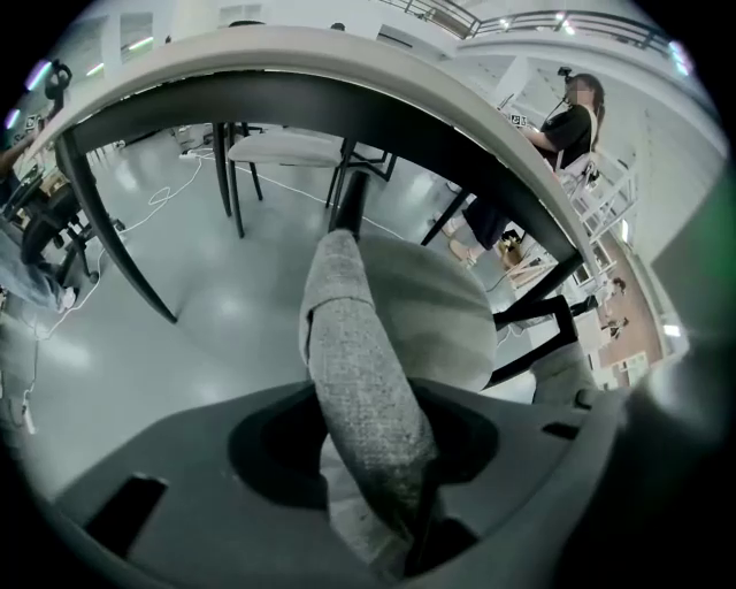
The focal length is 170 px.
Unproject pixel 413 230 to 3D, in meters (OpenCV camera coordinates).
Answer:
(0.371, -0.498, 1.268)

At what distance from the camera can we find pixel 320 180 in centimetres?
119.8

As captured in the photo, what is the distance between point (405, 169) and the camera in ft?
6.15

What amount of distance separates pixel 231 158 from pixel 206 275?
0.52 meters

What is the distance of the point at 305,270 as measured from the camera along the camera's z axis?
81.2 centimetres

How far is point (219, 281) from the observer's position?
2.120 feet

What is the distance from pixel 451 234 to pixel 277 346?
162.0 centimetres

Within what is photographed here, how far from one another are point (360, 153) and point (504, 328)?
2227 millimetres

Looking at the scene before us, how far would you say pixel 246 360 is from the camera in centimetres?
56.4

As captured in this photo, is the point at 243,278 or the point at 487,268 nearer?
the point at 243,278

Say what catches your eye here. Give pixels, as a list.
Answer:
- pale table (346,68)
- seat (431,310)

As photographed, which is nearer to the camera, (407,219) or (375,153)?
(407,219)

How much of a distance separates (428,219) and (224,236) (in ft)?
5.01

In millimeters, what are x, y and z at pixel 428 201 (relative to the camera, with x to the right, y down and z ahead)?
(654, -969, 1619)

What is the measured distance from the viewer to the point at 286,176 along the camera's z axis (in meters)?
1.10

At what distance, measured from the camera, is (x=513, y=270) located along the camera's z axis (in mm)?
1520

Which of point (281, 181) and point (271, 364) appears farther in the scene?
point (281, 181)

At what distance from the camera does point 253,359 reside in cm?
57.5
